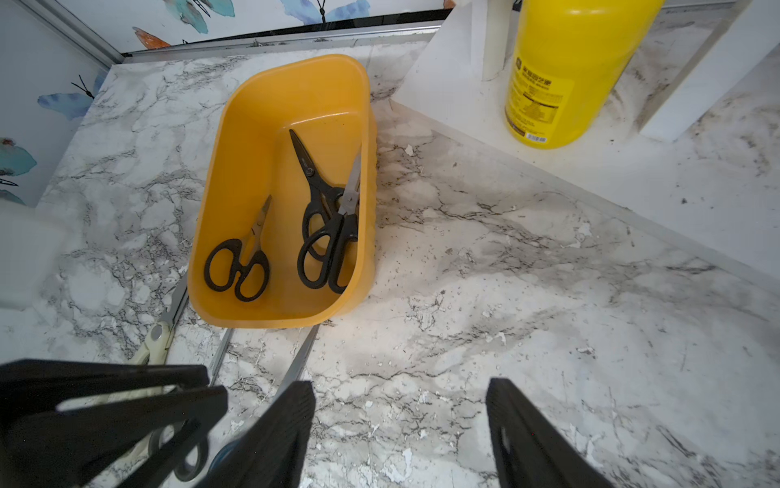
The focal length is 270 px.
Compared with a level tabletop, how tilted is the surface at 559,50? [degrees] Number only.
81
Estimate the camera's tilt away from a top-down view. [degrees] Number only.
22
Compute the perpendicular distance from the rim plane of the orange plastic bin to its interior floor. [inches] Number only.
2.5
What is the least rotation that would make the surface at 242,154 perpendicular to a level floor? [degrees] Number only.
11
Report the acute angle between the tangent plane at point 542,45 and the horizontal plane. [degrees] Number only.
85
